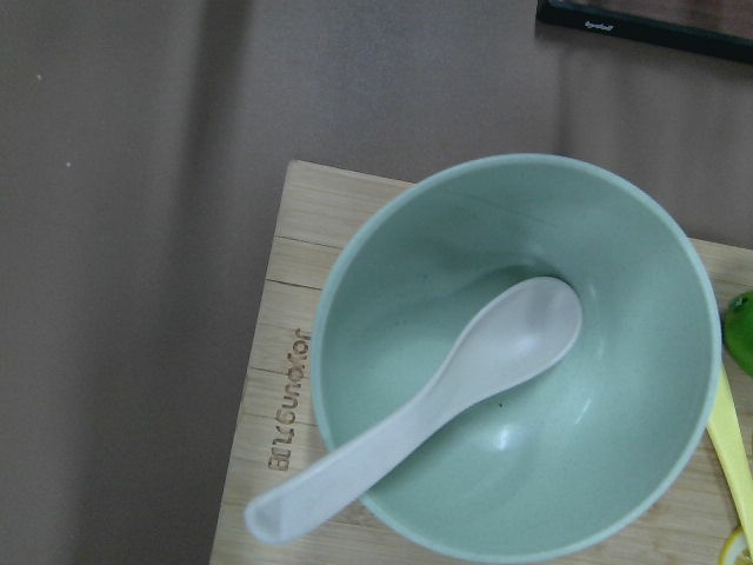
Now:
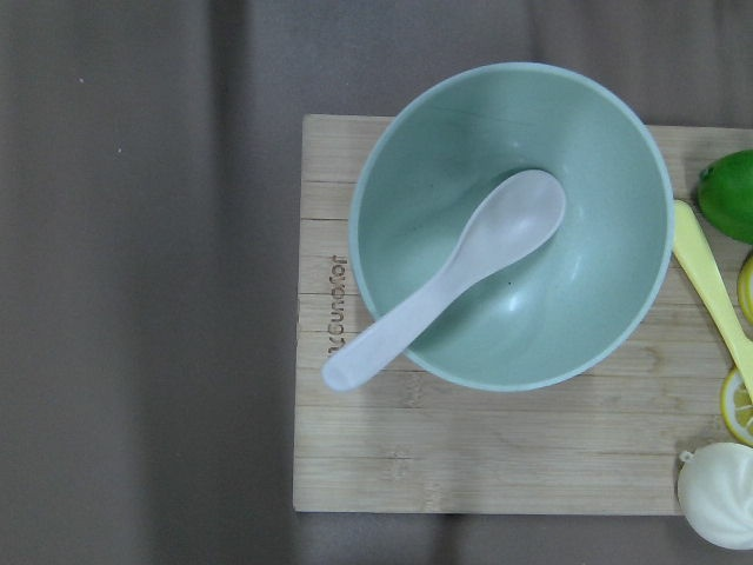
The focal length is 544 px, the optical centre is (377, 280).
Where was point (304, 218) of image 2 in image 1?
[269, 279]
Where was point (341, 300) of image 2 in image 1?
[298, 383]
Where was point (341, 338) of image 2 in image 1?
[291, 429]
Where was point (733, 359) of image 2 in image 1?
[740, 518]
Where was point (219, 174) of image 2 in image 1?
[180, 211]
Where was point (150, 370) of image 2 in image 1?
[54, 430]
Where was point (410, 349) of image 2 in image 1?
[364, 494]
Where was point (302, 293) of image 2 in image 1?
[253, 368]
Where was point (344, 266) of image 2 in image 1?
[307, 343]
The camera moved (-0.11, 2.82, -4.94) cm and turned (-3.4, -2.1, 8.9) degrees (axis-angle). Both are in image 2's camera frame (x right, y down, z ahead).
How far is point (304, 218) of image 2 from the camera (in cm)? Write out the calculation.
Match in image 1: (269, 279)
Lens distortion: small
With the camera's turn undone = (269, 279) rotated by (3.4, 2.1, -8.9) degrees = (288, 262)
Parallax in y = 262 - 218 = 44 px
Pixels from centre = 262 - 280 = -18 px
Depth = (focal length * move down - pixels from centre * move ahead) / parallax = (544 * 2.82 - (-18) * (-4.94)) / 44 = (1534.08 - 88.92) / 44 = 1445.16 / 44 = 32.8 cm
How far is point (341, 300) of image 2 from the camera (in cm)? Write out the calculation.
Match in image 1: (298, 383)
Lens distortion: small
With the camera's turn undone = (298, 383) rotated by (3.4, 2.1, -8.9) degrees = (333, 359)
Parallax in y = 359 - 300 = 59 px
Pixels from centre = 359 - 280 = 79 px
Depth = (focal length * move down - pixels from centre * move ahead) / parallax = (544 * 2.82 - 79 * (-4.94)) / 59 = (1534.08 - (-390.26)) / 59 = 1924.34 / 59 = 32.6 cm
